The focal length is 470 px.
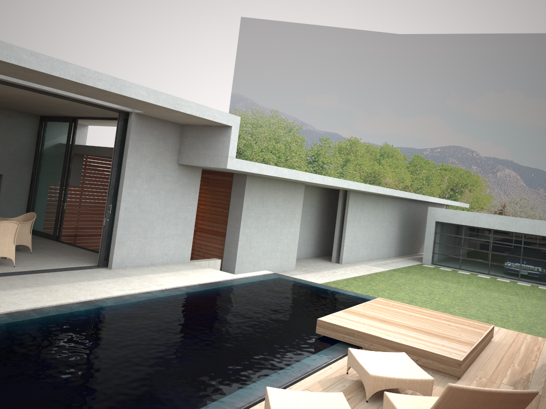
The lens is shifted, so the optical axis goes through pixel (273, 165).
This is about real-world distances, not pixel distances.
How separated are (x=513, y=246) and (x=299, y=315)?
1672 cm

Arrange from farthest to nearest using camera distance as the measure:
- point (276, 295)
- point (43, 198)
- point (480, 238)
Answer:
point (480, 238), point (43, 198), point (276, 295)

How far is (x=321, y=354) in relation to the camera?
6.09m

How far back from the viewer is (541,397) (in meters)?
5.51

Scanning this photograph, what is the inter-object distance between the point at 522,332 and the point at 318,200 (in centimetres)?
995

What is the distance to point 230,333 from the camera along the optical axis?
650 centimetres

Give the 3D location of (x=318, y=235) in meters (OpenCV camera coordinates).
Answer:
(1.95, 3.01, 20.18)

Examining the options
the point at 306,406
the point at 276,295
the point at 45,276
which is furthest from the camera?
the point at 276,295

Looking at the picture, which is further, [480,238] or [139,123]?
[480,238]

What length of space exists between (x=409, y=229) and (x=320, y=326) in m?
20.3

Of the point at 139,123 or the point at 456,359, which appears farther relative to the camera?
the point at 139,123

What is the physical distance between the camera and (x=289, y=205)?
1520 cm

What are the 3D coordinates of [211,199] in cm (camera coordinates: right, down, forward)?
(-183, 105, 1413)

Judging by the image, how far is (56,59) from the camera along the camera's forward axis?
6747 millimetres

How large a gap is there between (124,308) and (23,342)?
1.89 meters

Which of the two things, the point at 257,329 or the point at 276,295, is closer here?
the point at 257,329

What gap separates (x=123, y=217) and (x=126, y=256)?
868mm

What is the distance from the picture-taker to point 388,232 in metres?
23.1

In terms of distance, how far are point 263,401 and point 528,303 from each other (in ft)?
45.1

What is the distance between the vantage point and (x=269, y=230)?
47.1ft

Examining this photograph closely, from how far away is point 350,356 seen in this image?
5446 mm

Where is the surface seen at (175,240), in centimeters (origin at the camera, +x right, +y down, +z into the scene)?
(-230, 177, 1106)

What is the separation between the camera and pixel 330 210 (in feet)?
68.7
